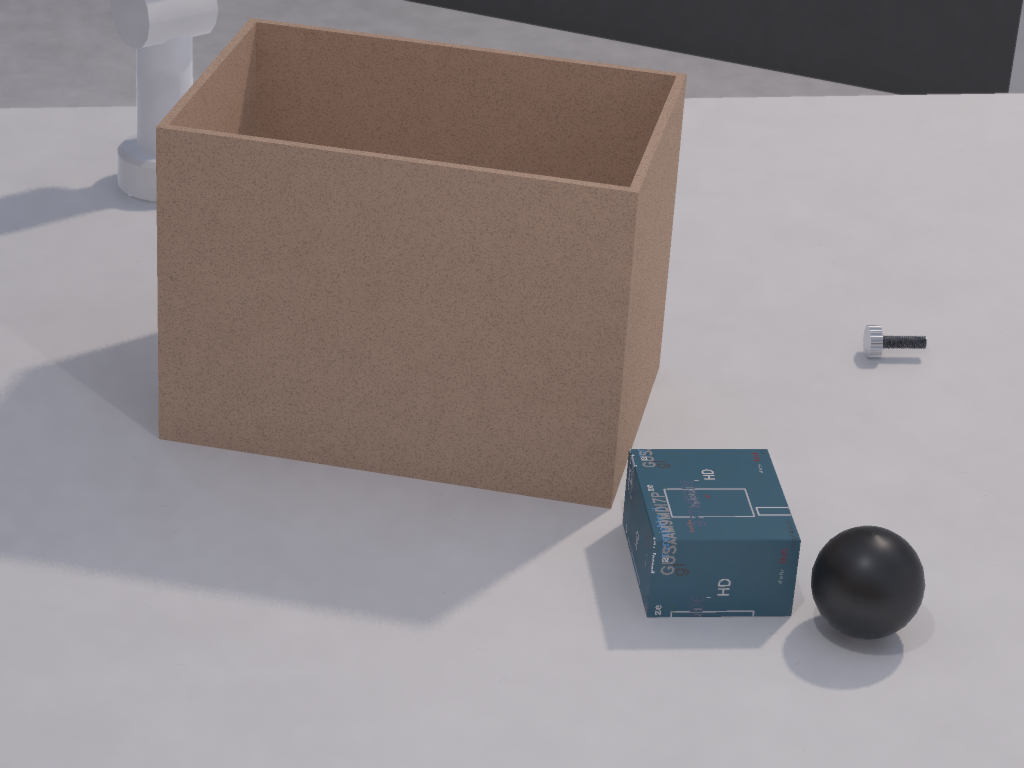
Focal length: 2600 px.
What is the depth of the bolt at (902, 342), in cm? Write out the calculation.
Real span ≈ 4.6 cm
Edges: (863, 342), (926, 342)
Span in the image = 926 − 863 = 63 px
Distance from the camera = focal length × real span / span in the image = 2600 × 4.6 / 63 = 189.8 cm
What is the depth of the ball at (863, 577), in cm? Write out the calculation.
Real span ≈ 6.6 cm
Edges: (827, 542), (908, 622)
Span in the image = √((908 − 827)² + (622 − 542)²) = 114 px
Distance from the camera = focal length × real span / span in the image = 2600 × 6.6 / 114 = 150.5 cm
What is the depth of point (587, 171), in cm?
176.2
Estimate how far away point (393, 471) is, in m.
1.674
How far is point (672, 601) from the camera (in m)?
1.542
